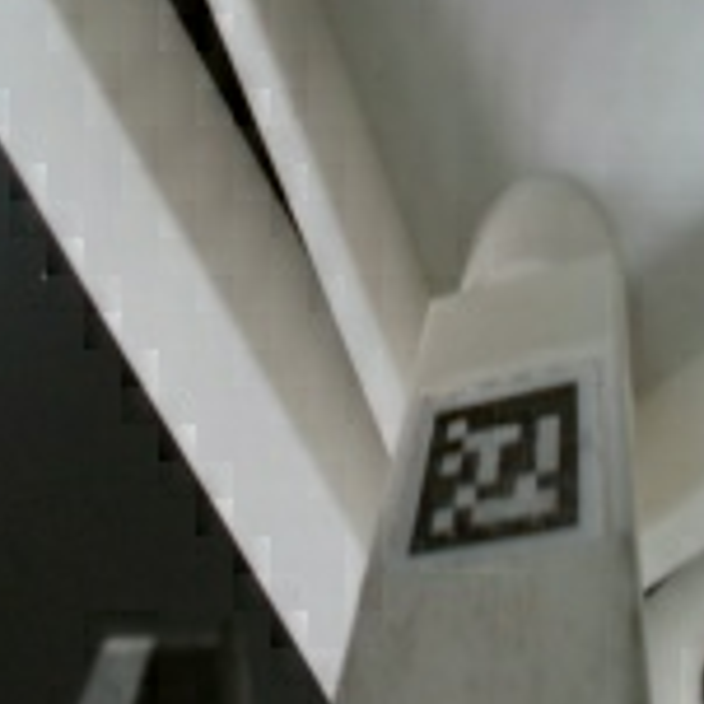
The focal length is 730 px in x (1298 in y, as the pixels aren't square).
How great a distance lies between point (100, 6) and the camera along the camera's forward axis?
0.446 feet

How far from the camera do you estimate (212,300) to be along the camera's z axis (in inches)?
5.30

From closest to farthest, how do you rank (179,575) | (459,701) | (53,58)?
(459,701) < (53,58) < (179,575)

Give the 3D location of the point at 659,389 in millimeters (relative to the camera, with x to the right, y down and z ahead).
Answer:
(61, 4, 143)

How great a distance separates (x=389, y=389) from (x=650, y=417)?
54mm

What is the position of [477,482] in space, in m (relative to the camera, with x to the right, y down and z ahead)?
(0.016, 0.009, 0.092)

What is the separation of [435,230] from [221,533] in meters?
0.071

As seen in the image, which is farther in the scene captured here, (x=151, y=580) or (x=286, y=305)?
(x=151, y=580)

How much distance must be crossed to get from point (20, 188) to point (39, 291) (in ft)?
0.046

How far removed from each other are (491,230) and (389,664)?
0.245 feet

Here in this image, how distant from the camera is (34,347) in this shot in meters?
0.184

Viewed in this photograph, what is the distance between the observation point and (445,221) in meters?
0.146

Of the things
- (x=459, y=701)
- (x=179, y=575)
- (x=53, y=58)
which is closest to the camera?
(x=459, y=701)

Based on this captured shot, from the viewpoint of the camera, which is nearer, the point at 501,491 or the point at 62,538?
the point at 501,491

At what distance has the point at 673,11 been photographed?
0.410 ft

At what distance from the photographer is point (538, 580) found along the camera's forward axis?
79 millimetres

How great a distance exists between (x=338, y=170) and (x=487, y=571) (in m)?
0.063

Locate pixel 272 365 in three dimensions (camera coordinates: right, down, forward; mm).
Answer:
(-14, 1, 138)

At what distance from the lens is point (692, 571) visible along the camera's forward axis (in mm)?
142

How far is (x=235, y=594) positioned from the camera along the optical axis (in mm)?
186

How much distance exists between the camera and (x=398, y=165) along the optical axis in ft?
0.480

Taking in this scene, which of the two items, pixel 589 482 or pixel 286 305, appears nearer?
pixel 589 482

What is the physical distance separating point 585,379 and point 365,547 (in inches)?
2.12
